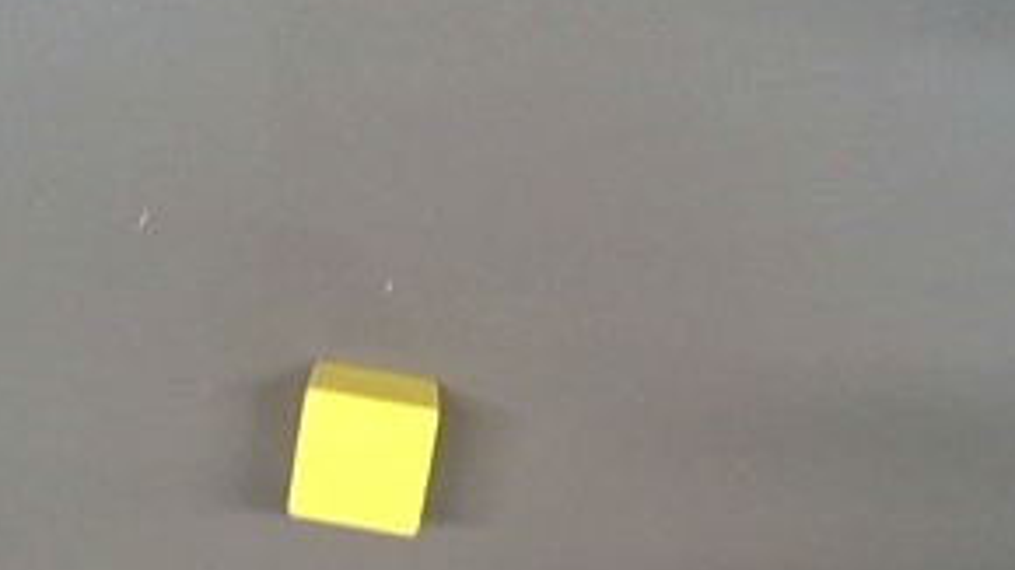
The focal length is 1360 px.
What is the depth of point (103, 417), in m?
0.55
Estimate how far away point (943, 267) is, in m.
0.53
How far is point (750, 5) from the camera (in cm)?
50.7
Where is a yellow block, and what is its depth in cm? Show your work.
Position in the image: (369, 421)
Opposite edges: (300, 438), (431, 460)
Apparent size = √((431 − 300)² + (460 − 438)²) = 133 px
Actual size ≈ 4.9 cm
Depth = focal length × actual size ÷ apparent size = 1360 × 4.9 ÷ 133 = 50.1 cm
